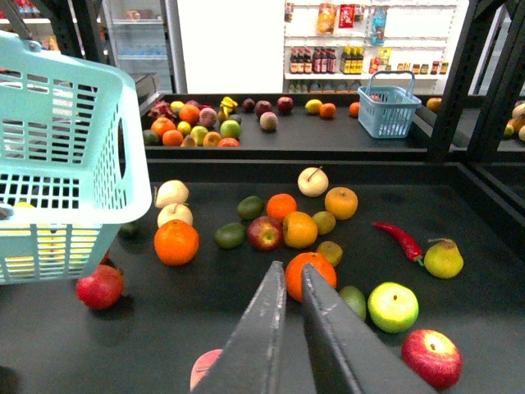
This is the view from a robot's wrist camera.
Would an on-camera flash light the lemon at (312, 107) less strongly than the orange at (175, 241)?
Answer: yes
Which is nearer the right edge of the frame, the pear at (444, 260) or the lemon?
Answer: the pear
In a NumPy image array indexed as img[row, col] with row 0 at the top, is the row index of the pear smaller than that of the lemon?
Answer: no
Reading this photo right to left, which comes first, the orange at (175, 241) or the red apple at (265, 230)?
Answer: the red apple
Horizontally speaking, is the pear between the orange at (175, 241) and the left edge of the image?
Answer: no
